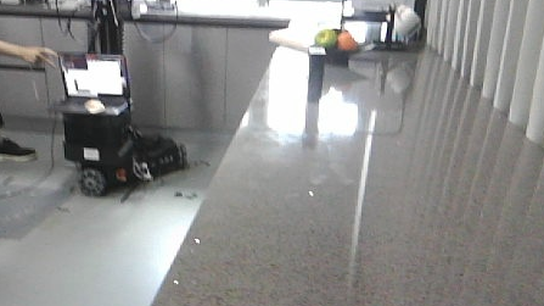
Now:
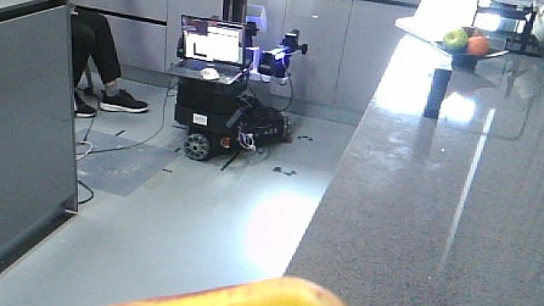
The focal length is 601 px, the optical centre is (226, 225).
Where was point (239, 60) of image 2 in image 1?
[123, 91]
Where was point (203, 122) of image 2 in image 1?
[95, 157]
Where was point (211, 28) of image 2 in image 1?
[90, 62]
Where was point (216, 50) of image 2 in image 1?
[98, 84]
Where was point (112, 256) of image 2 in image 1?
[10, 301]
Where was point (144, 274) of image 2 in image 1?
out of view
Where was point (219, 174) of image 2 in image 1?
[119, 207]
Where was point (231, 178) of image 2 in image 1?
[132, 208]
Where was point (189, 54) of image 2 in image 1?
[71, 91]
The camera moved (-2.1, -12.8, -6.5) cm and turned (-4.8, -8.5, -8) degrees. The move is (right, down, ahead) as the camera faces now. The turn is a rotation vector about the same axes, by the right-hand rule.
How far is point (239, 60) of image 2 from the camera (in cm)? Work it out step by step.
Same point in image 1: (123, 91)
Lens distortion: small
With the camera's turn undone = (123, 91) rotated by (4.8, 8.5, 8) degrees = (235, 32)
Disparity in y = 32 - 60 = -28 px
Pixels from centre = 32 - 225 = -193 px
Depth = (focal length × move down - pixels from centre × move ahead) / disparity = (601 × (-12.8) - (-193) × (-6.5)) / (-28) = (-7692.8 - 1254.5) / (-28) = -8947.3 / (-28) = 319.5 cm
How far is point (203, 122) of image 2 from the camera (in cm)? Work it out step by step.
Same point in image 1: (95, 157)
Lens distortion: small
With the camera's turn undone = (95, 157) rotated by (4.8, 8.5, 8) degrees = (199, 96)
Disparity in y = 96 - 122 = -26 px
Pixels from centre = 96 - 225 = -129 px
Depth = (focal length × move down - pixels from centre × move ahead) / disparity = (601 × (-12.8) - (-129) × (-6.5)) / (-26) = (-7692.8 - 838.5) / (-26) = -8531.3 / (-26) = 328.1 cm
